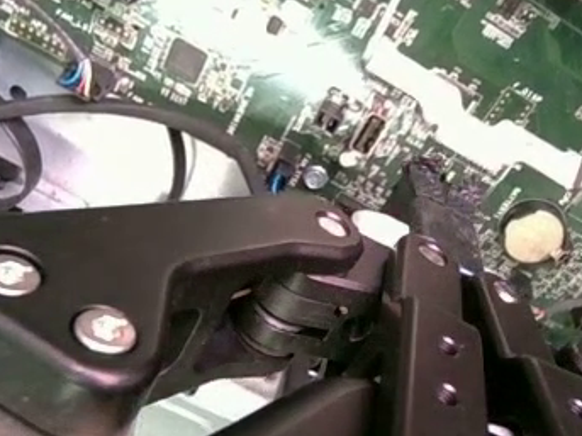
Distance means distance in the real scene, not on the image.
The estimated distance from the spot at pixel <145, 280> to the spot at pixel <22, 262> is 0.013 metres.
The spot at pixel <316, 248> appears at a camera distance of 0.107 metres.
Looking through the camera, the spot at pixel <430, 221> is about 0.140 metres away.
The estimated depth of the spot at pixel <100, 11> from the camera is 0.210 metres.
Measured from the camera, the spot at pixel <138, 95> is 0.221 metres away.
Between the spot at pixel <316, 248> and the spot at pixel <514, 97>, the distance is 0.118 metres.
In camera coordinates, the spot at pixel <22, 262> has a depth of 0.077 metres.
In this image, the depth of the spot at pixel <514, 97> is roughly 0.198 metres.
